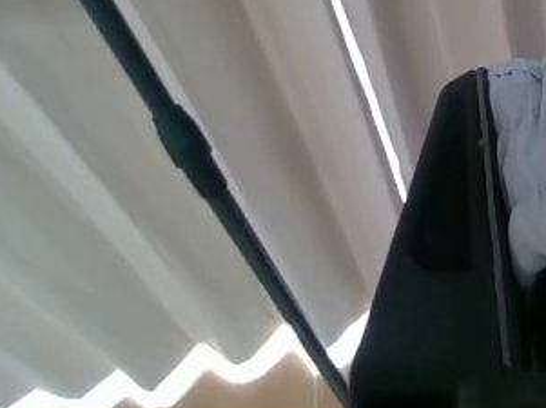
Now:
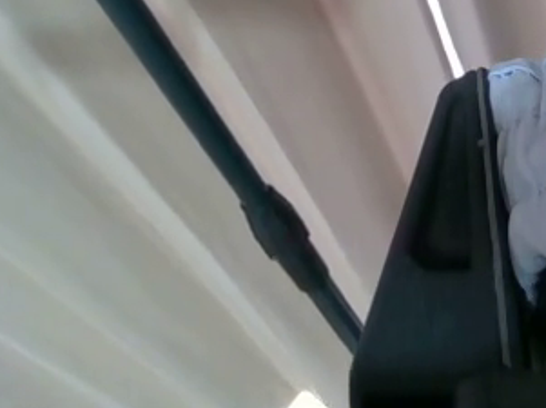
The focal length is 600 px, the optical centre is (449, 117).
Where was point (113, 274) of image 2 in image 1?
[11, 223]
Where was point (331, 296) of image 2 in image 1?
[227, 204]
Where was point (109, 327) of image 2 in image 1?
[5, 277]
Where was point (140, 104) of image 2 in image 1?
[48, 51]
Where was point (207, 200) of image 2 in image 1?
[112, 147]
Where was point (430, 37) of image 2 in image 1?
[323, 0]
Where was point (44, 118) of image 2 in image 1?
out of view
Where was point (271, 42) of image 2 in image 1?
out of view
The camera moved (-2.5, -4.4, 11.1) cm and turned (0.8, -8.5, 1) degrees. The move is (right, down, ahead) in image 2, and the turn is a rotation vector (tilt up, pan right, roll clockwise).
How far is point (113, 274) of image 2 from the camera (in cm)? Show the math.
In image 1: (11, 223)
Lens distortion: small
Corrected for the turn = (11, 223) rotated by (-0.8, 8.5, -1) degrees = (136, 228)
Shift in y = 228 - 274 = -46 px
Pixels from centre = 228 - 117 = 111 px
Depth = (focal length * move down - pixels from centre * move ahead) / shift = (600 * (-4.4) - 111 * 11.1) / (-46) = (-2640 - 1232.1) / (-46) = -3872.1 / (-46) = 84.2 cm
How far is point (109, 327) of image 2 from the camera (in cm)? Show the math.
In image 1: (5, 277)
Lens distortion: small
Corrected for the turn = (5, 277) rotated by (-0.8, 8.5, -1) degrees = (131, 278)
Shift in y = 278 - 327 = -49 px
Pixels from centre = 278 - 117 = 161 px
Depth = (focal length * move down - pixels from centre * move ahead) / shift = (600 * (-4.4) - 161 * 11.1) / (-49) = (-2640 - 1787.1) / (-49) = -4427.1 / (-49) = 90.3 cm
